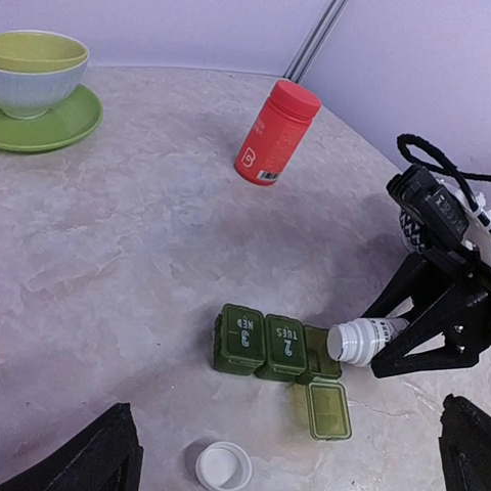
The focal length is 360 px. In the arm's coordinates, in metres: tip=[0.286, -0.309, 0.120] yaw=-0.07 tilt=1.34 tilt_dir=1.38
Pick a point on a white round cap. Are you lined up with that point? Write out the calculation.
White round cap: at (223, 467)
Spot straight below the gripper: (197, 482)
Offset right in the picture ≈ 0.015 m
Offset up in the picture ≈ 0.013 m
Picture right, in the arm's axes = (cos(yaw), sin(yaw)) = (cos(-0.07), sin(-0.07)) = (0.998, -0.070)
Picture up, in the arm's axes = (-sin(yaw), cos(yaw)) = (0.070, 0.998)
Move = offset right × picture right + offset up × picture up = 0.015 × (0.998, -0.070) + 0.013 × (0.070, 0.998) = (0.016, 0.012) m
Target = tip + move = (0.286, -0.309) + (0.016, 0.012) = (0.302, -0.297) m
Length of the move = √(0.016² + 0.012²) = 0.02000 m
Lined up (within 0.02 m)? 0.02000 ≥ 0.02, so no
